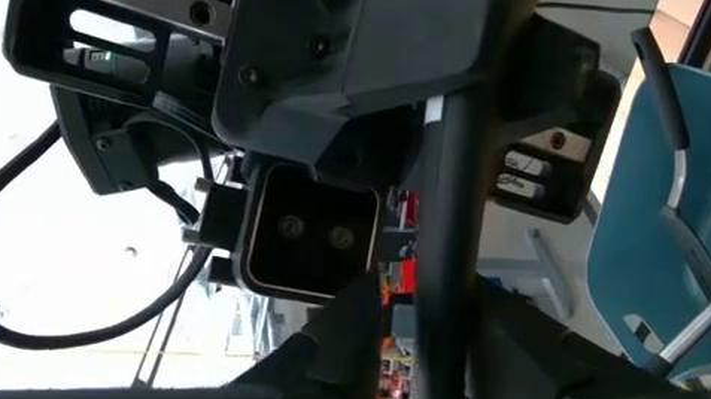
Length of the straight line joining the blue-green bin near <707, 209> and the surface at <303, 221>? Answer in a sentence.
Going straight from the blue-green bin near <707, 209> to the surface at <303, 221> covers 0.517 m.
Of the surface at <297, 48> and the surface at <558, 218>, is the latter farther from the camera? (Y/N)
Y
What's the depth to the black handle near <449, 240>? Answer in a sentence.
Judging by eye, the black handle near <449, 240> is 0.086 m from the camera.
